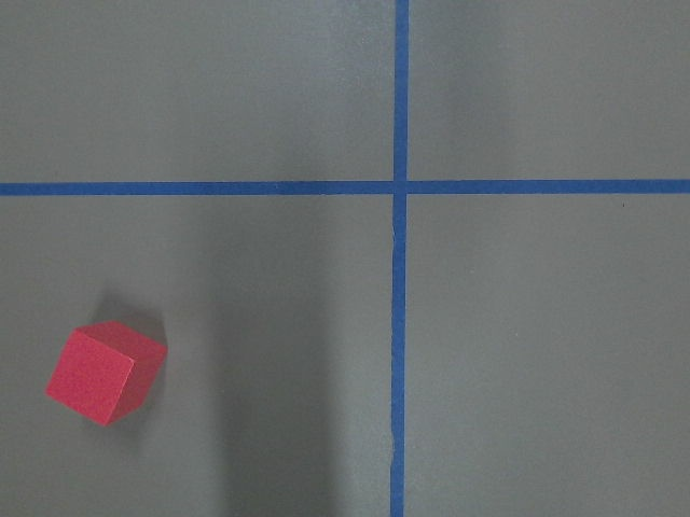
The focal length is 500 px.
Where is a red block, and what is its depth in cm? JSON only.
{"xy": [109, 363], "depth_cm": 33.6}
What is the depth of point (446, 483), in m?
0.370
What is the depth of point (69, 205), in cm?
38.8
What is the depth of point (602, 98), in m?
0.360
